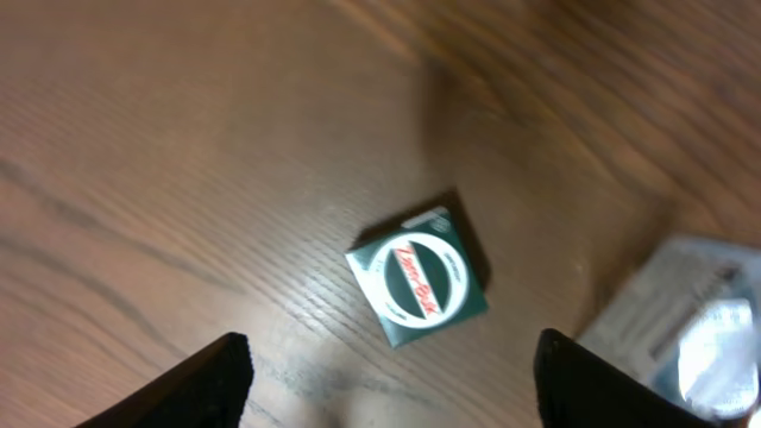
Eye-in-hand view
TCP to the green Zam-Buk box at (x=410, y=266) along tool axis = 4.5 inches
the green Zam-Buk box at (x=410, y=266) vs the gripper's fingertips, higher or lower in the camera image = Higher
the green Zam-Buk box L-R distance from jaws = Right by 0.6 inches
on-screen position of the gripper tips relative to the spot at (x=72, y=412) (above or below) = Above
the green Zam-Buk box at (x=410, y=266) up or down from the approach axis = Down
